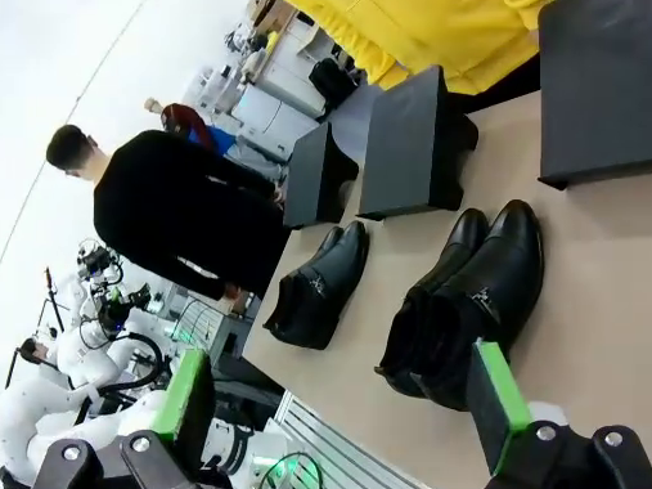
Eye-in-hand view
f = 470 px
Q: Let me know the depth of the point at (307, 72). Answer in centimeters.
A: 489.2 cm
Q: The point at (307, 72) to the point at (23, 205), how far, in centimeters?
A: 345.7 cm
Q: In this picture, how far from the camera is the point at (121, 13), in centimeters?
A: 488.1 cm
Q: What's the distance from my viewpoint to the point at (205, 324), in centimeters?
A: 225.4 cm
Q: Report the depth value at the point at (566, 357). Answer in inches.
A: 17.3 in
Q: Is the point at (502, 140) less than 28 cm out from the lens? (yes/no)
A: no
